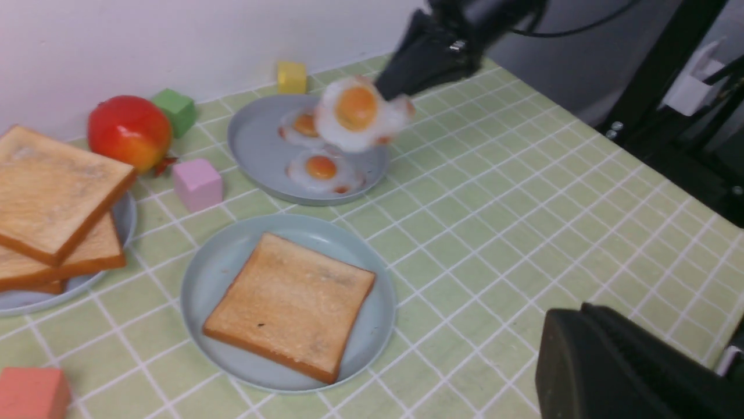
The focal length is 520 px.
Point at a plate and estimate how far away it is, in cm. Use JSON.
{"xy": [221, 258], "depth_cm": 51.0}
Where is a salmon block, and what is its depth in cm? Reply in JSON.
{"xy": [35, 387], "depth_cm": 35.6}
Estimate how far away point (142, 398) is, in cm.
39.9
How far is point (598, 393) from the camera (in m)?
0.09
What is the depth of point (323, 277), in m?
0.50
